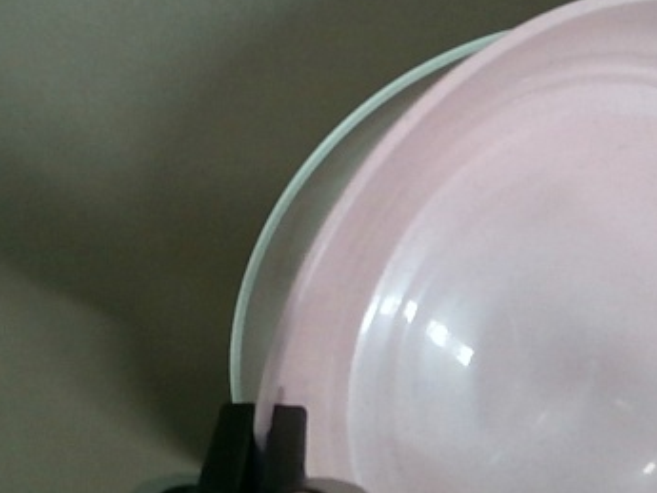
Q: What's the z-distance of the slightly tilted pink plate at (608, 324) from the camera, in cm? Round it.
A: 17
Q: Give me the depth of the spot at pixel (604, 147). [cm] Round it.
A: 16
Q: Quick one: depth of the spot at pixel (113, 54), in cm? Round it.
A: 20
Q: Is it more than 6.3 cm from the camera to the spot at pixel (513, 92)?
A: Yes.
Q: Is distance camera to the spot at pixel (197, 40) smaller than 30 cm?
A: Yes.
